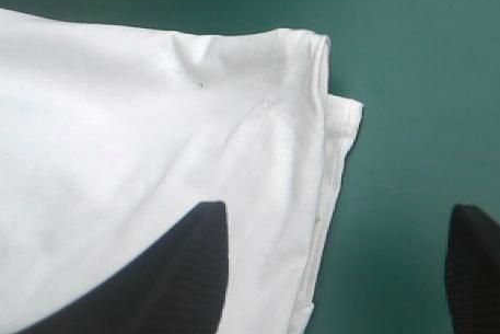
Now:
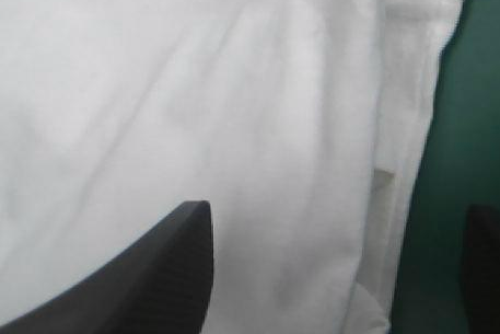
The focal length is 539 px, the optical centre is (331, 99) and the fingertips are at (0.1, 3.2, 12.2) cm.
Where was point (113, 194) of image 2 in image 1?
[140, 232]
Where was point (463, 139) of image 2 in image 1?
[356, 202]
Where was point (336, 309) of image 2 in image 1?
[295, 284]
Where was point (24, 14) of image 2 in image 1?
[62, 111]
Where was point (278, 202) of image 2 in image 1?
[264, 227]
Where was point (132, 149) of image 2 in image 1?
[159, 202]
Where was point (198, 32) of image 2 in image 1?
[202, 132]
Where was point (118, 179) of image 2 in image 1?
[148, 221]
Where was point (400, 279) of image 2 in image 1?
[318, 282]
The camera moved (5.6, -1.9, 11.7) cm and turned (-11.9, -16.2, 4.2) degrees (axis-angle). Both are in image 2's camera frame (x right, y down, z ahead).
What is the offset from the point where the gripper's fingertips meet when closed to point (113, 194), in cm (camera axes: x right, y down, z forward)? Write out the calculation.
In image 1: (140, 232)
Lens distortion: small
Without the rotation = (140, 232) rotated by (11.9, 16.2, -4.2) degrees = (309, 120)
Parallax in x = 309 − 113 = 196 px
Pixels from centre = 309 − 331 = -22 px
Depth = (focal length × move right − pixels from centre × move ahead) ÷ parallax = (539 × 5.6 − (-22) × 11.7) ÷ 196 = (3018.4 − (-257.4)) ÷ 196 = 3275.8 ÷ 196 = 16.7 cm
Right of the camera = (x − centre x) × depth ÷ focal length = (113 − 331) × 16.7 ÷ 539 = -6.8 cm
Down from the camera = (y − centre y) × depth ÷ focal length = (194 − 99) × 16.7 ÷ 539 = 2.9 cm
Offset = (right, down, depth) − fingertips = (-6.8, 2.9, 16.7) − (0.1, 3.2, 12.2) = (-6.9, -0.3, 4.5) cm
Would the fingertips close on that exact spot? no
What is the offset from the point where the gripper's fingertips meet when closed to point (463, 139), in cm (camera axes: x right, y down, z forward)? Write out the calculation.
In image 1: (356, 202)
Lens distortion: small
Without the rotation = (356, 202) rotated by (11.9, 16.2, -4.2) degrees = (517, 83)
Parallax in y = 83 − 139 = -56 px
Pixels from centre = 83 − 99 = -16 px
Depth = (focal length × move down − pixels from centre × move ahead) ÷ parallax = (539 × (-1.9) − (-16) × 11.7) ÷ (-56) = (-1024.1 − (-187.2)) ÷ (-56) = -836.9 ÷ (-56) = 14.9 cm
Right of the camera = (x − centre x) × depth ÷ focal length = (463 − 331) × 14.9 ÷ 539 = 3.6 cm
Down from the camera = (y − centre y) × depth ÷ focal length = (139 − 99) × 14.9 ÷ 539 = 1.1 cm
Offset = (right, down, depth) − fingertips = (3.6, 1.1, 14.9) − (0.1, 3.2, 12.2) = (3.5, -2.1, 2.7) cm
Would the fingertips close on that exact spot? no
